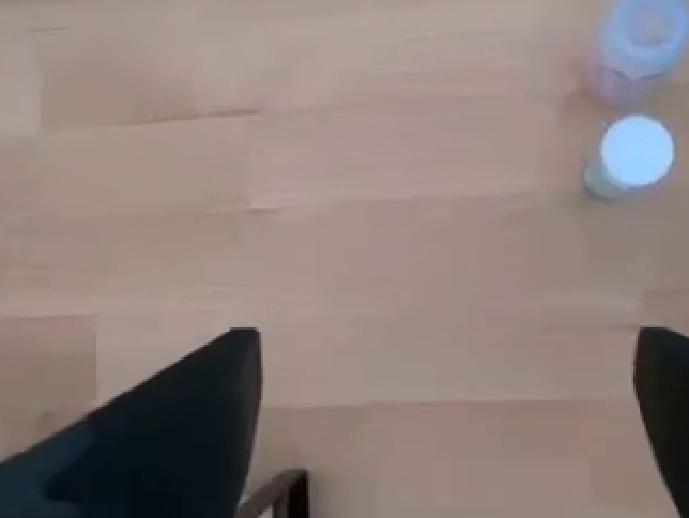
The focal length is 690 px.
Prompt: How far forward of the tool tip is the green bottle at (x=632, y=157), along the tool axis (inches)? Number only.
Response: 6.1

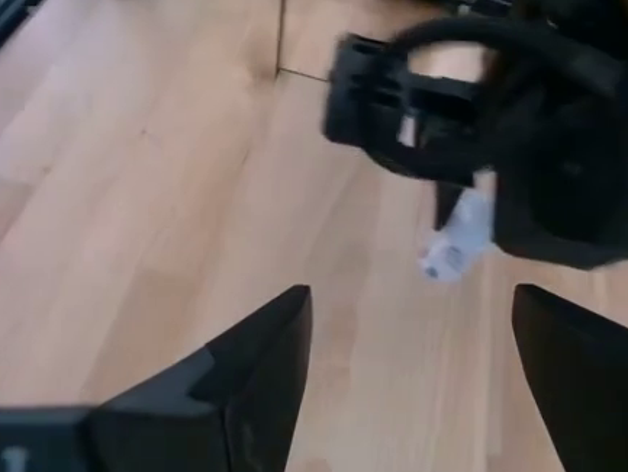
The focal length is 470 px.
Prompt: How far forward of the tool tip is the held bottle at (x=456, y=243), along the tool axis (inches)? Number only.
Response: 6.6

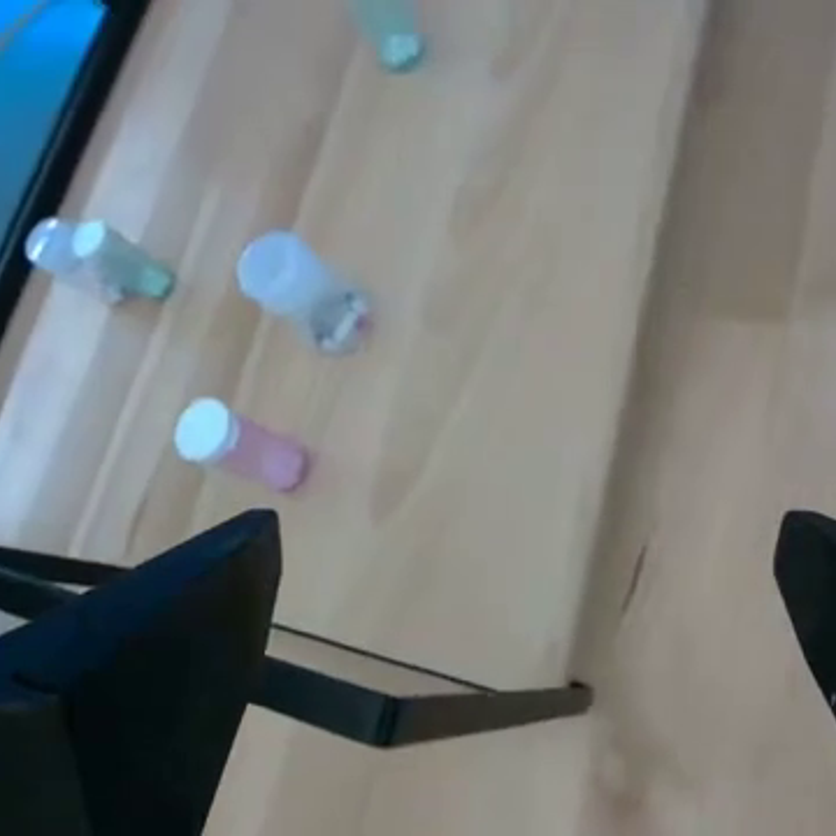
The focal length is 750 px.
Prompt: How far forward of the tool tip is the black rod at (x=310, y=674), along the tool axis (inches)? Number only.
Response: 1.6

